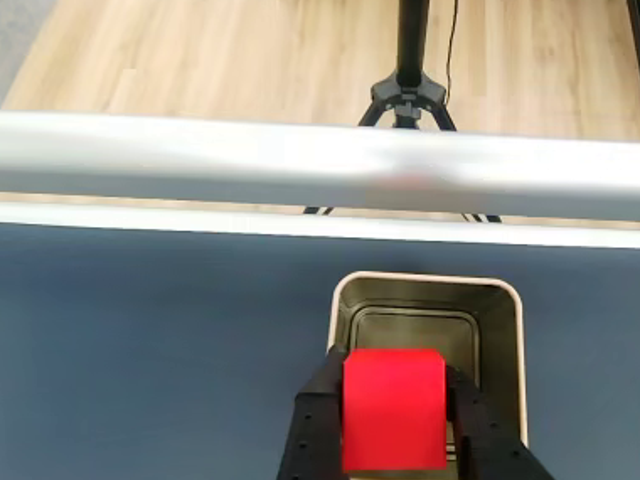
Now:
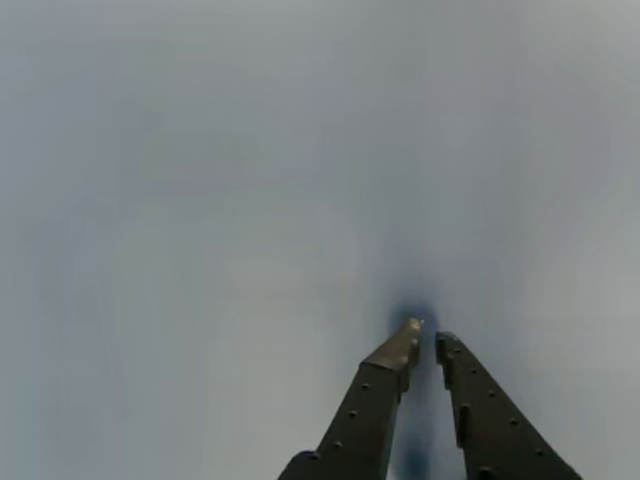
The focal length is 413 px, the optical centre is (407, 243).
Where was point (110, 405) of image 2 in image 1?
out of view
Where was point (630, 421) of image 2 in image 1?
out of view
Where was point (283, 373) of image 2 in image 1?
out of view
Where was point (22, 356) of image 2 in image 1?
out of view
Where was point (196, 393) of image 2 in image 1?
out of view
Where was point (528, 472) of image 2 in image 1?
on the gripper
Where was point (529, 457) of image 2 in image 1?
on the gripper
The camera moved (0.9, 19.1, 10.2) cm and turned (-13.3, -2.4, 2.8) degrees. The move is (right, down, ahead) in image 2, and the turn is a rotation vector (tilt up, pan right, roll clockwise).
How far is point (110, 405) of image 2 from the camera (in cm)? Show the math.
In image 1: out of view, so can't triangulate
Depth ~ 15.3 cm
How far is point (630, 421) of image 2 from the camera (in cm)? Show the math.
In image 1: out of view, so can't triangulate
Depth ~ 15.2 cm
